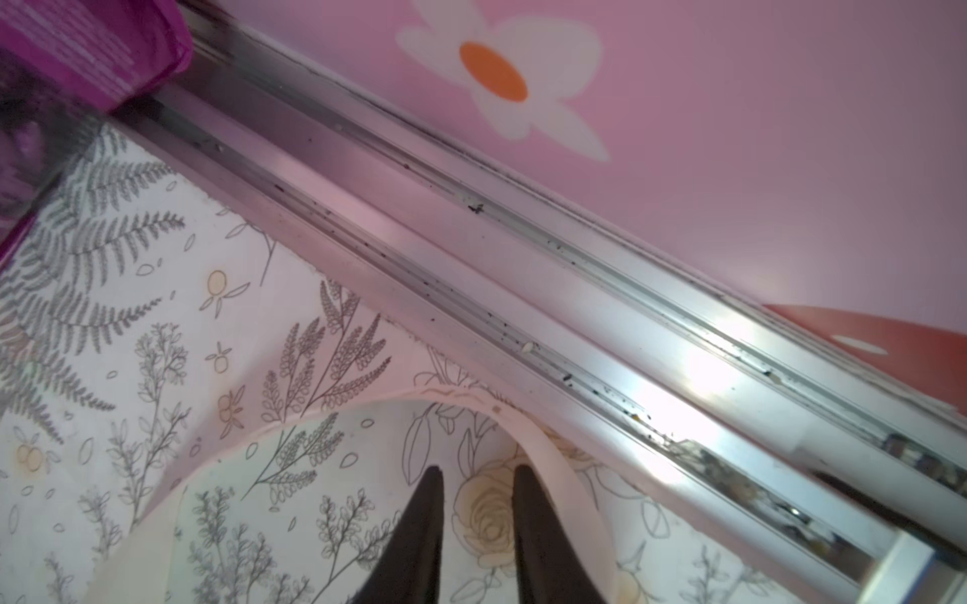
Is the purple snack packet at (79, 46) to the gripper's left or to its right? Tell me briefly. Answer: Left.
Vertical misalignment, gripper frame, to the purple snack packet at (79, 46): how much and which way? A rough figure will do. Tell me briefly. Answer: About 107 mm up.
